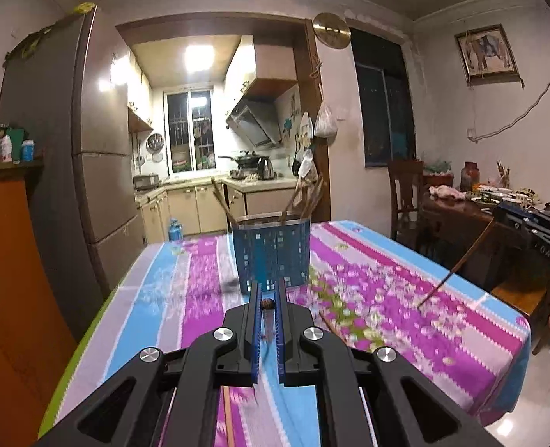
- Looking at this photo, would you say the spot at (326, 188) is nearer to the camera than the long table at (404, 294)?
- Nope
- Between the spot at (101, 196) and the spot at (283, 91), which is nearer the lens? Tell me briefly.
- The spot at (101, 196) is nearer.
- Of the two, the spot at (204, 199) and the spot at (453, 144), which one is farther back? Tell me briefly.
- The spot at (204, 199), I'd say.
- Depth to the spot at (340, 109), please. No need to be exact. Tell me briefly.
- About 1.6 m.
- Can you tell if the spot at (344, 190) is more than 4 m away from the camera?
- Nope
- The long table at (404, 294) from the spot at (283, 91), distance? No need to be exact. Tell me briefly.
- Looks like 2.2 m.
